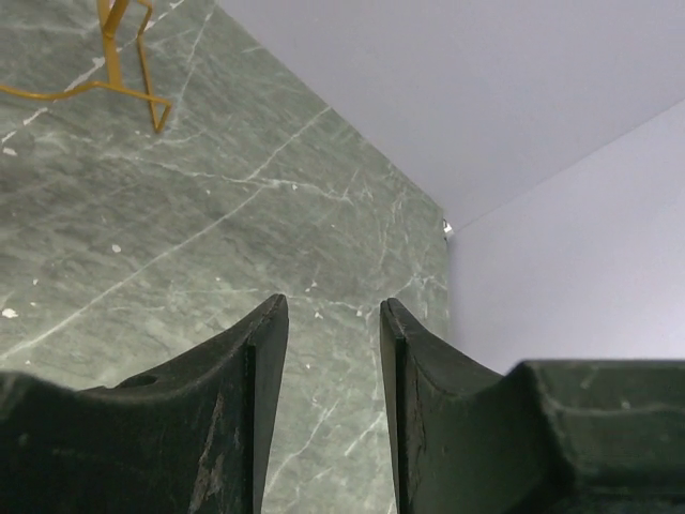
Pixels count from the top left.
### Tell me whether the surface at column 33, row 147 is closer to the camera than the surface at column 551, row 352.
yes

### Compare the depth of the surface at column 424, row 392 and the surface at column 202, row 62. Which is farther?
the surface at column 202, row 62

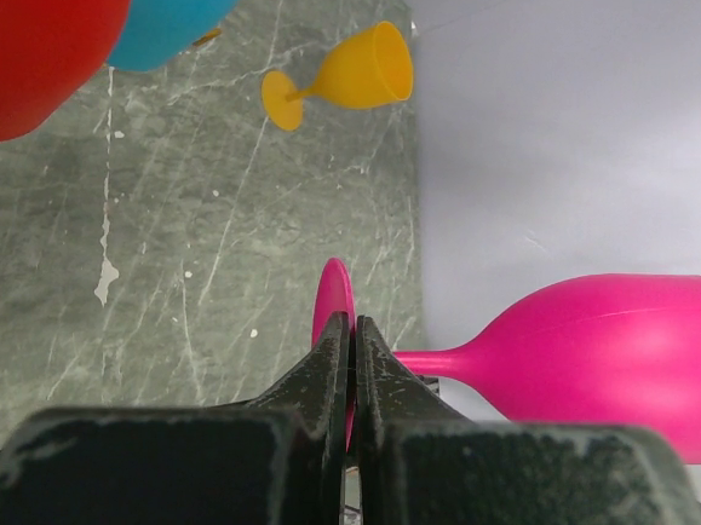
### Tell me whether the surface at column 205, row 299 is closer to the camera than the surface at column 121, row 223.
no

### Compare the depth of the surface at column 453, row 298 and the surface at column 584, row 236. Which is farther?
the surface at column 453, row 298

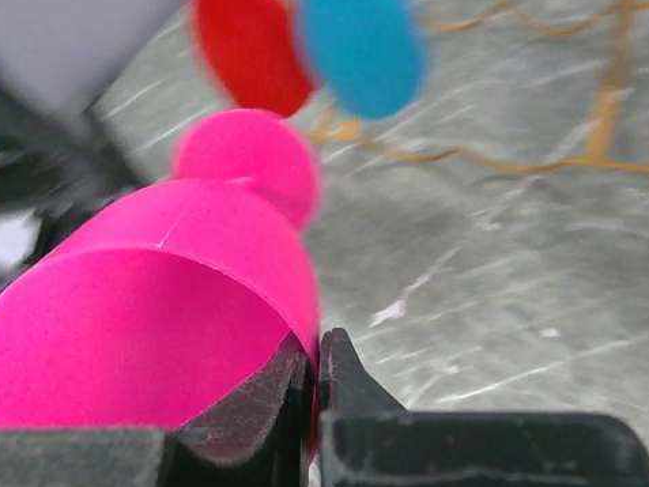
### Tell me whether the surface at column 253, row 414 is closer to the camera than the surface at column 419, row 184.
yes

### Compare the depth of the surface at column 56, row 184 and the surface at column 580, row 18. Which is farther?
the surface at column 580, row 18

